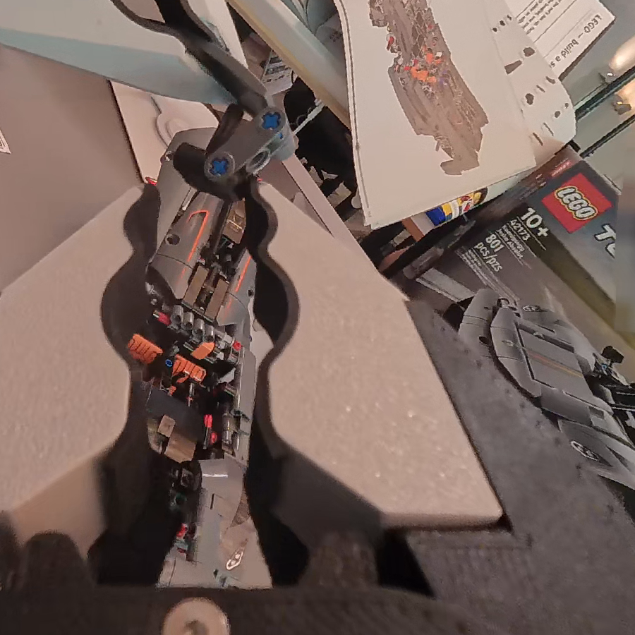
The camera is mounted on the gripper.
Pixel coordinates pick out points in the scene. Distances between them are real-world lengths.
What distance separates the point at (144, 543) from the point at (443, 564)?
Close to 9.1 inches.
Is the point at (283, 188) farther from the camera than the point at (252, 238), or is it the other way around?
The point at (283, 188) is further away.
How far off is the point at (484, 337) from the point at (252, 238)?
20.1 inches
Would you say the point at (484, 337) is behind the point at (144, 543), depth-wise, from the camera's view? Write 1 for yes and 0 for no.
1
